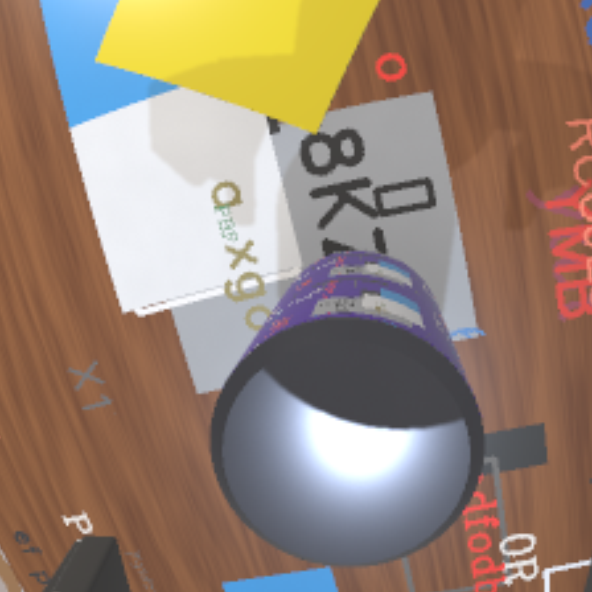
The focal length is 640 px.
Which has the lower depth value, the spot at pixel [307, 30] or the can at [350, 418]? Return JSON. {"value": "can at [350, 418]"}
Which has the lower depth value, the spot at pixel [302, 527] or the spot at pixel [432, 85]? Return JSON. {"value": "spot at pixel [302, 527]"}
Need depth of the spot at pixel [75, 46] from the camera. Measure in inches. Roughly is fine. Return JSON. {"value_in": 10}
